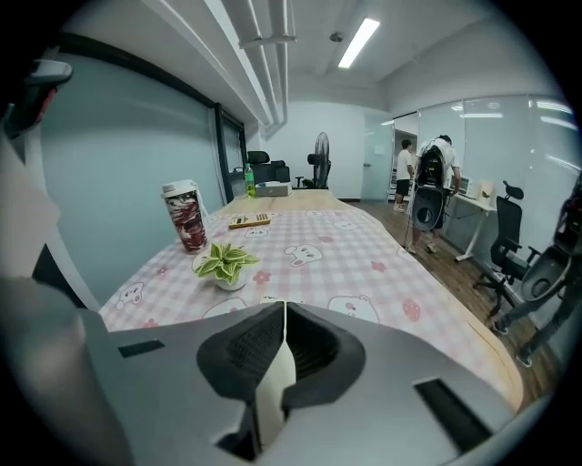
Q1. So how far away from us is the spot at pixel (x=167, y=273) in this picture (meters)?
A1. 0.254

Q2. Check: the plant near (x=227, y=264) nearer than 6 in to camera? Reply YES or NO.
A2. NO.

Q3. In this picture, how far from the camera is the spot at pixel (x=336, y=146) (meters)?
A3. 2.744

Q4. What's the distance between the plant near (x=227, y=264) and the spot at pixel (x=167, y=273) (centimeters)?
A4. 21.6

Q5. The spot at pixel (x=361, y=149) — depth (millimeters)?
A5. 2759

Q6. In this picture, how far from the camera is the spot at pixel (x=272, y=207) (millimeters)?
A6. 681

